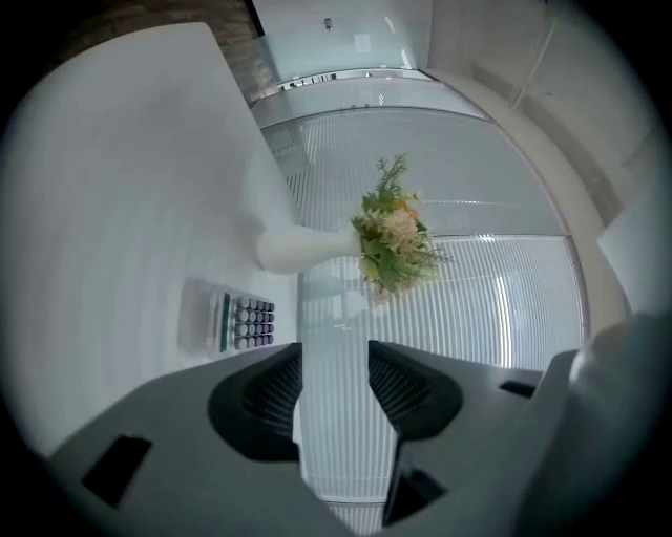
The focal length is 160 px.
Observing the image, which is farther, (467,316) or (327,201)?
(327,201)

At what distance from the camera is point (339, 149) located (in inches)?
27.45

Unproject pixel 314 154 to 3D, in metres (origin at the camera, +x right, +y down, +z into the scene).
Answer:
(-0.118, -0.597, 0.716)

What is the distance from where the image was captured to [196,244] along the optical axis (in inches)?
7.06

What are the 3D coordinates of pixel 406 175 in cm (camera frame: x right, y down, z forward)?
(29.9, -40.2, 59.1)

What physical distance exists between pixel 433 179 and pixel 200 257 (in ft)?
2.65

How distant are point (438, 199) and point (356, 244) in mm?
504

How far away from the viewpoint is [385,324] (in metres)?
0.46

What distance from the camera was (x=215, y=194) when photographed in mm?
209

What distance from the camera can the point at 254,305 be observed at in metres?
0.23

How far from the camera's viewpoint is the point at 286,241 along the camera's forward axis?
308mm

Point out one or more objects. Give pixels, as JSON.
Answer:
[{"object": "calculator", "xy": [233, 320]}]

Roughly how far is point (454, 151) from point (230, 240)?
3.390 ft

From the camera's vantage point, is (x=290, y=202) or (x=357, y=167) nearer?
(x=290, y=202)

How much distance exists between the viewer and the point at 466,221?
0.50 m

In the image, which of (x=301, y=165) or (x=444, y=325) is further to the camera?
(x=301, y=165)

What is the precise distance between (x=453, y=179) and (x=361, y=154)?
43.7 cm

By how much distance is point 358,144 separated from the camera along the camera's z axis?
68.8 centimetres
